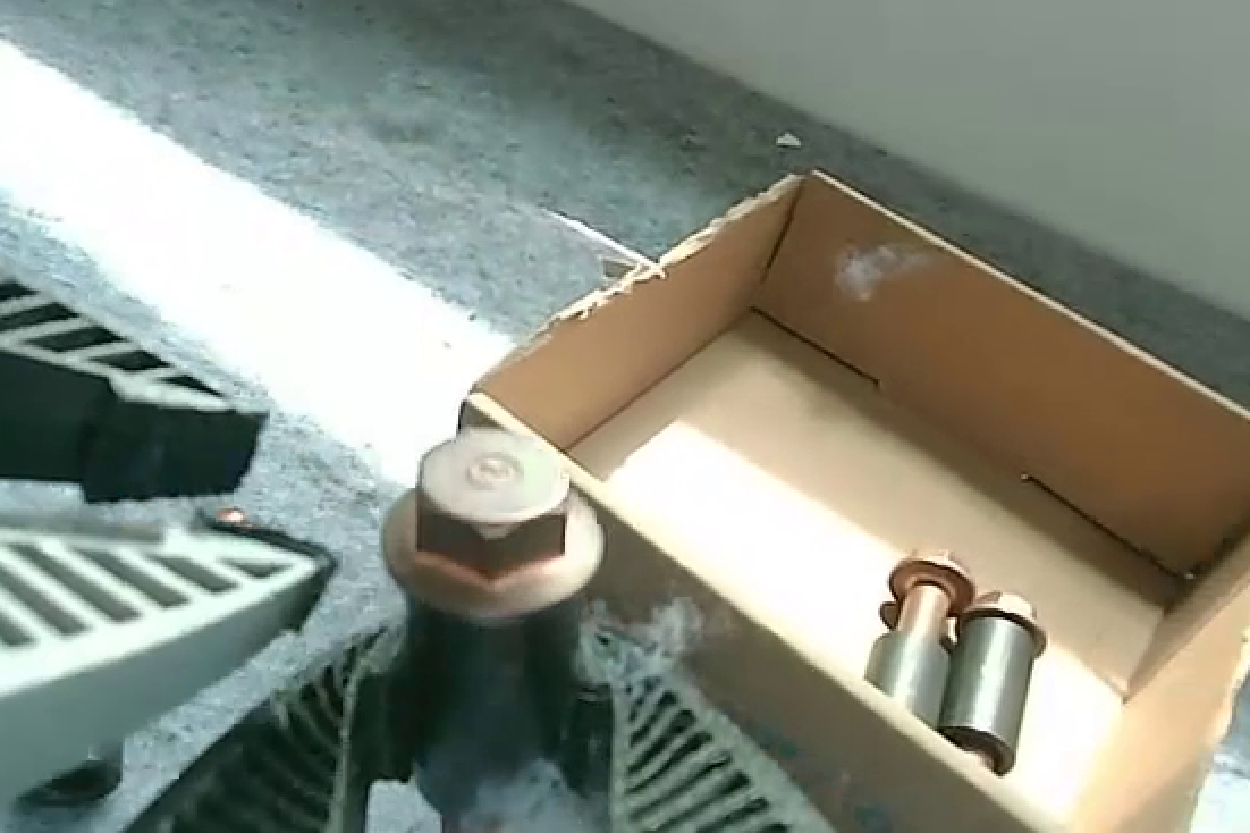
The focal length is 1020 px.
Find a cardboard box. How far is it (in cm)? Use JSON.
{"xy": [808, 396], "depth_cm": 31.6}
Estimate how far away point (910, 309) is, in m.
0.304
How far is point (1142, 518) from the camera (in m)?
0.289
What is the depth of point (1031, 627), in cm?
24.3
